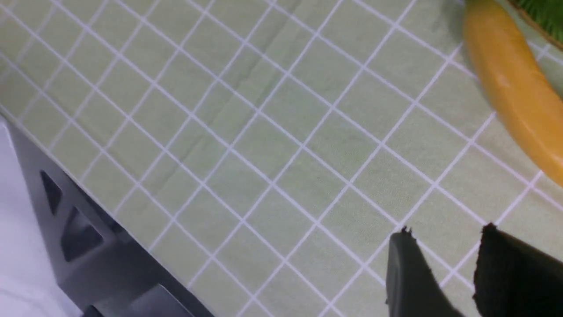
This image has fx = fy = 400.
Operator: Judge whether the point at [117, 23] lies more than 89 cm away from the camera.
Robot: no
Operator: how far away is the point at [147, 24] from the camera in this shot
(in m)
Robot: approximately 0.369 m
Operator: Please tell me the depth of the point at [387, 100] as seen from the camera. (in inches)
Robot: approximately 12.1 in
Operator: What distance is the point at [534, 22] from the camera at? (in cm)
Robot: approximately 25.9 cm
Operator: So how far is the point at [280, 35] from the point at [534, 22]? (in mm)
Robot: approximately 183 mm
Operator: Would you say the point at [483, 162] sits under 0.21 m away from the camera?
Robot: no
